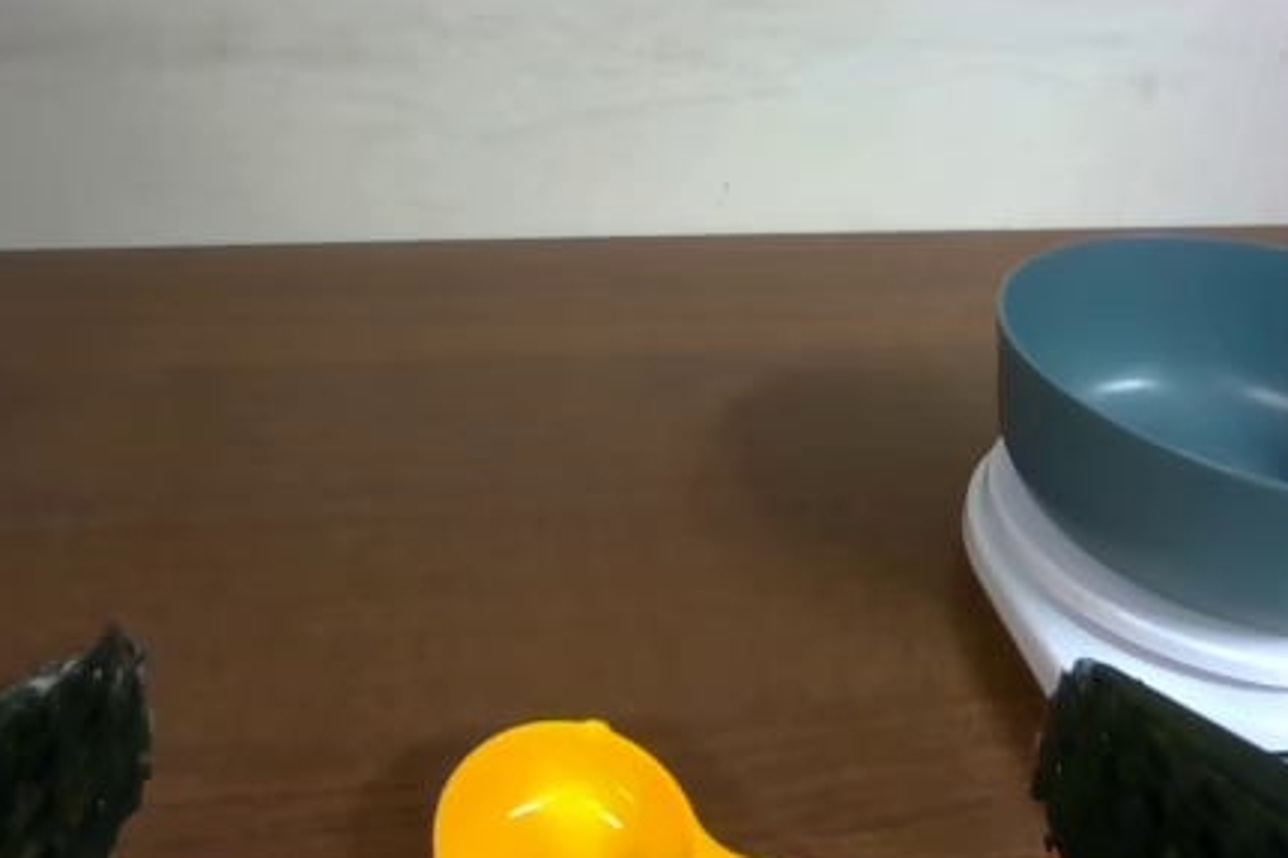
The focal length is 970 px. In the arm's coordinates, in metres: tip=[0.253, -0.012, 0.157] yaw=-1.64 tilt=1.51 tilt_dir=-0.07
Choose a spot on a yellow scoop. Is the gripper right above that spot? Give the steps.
Yellow scoop: at (566, 820)
Where the gripper would land: below the image
Gap right in the image ~ -0.011 m
Gap up in the image ~ 0.090 m
Image right, in the arm's axes = (cos(yaw), sin(yaw)) = (cos(-1.64), sin(-1.64)) = (-0.069, -0.998)
Image up, in the arm's axes = (-sin(yaw), cos(yaw)) = (0.998, -0.069)
Move = gap right * image right + gap up * image up = -0.011 * (-0.069, -0.998) + 0.090 * (0.998, -0.069) = (0.091, 0.005) m
New position = tip + move = (0.253, -0.012) + (0.091, 0.005) = (0.344, -0.007) m
Distance to move = sqrt(0.091**2 + 0.005**2) = 0.091 m
Lined up (within 0.02 m)? 0.091 >= 0.02, so no
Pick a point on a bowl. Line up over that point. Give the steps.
Bowl: at (1283, 420)
Where the gripper would land: below the image
Gap right in the image ~ 0.254 m
Gap up in the image ~ 0.241 m
Image right, in the arm's axes = (cos(yaw), sin(yaw)) = (cos(-1.64), sin(-1.64)) = (-0.069, -0.998)
Image up, in the arm's axes = (-sin(yaw), cos(yaw)) = (0.998, -0.069)
Move = gap right * image right + gap up * image up = 0.254 * (-0.069, -0.998) + 0.241 * (0.998, -0.069) = (0.223, -0.270) m
New position = tip + move = (0.253, -0.012) + (0.223, -0.270) = (0.476, -0.282) m
Distance to move = sqrt(0.223**2 + (-0.270)**2) = 0.350 m
Lined up already (within 0.02 m)? 0.350 >= 0.02, so no
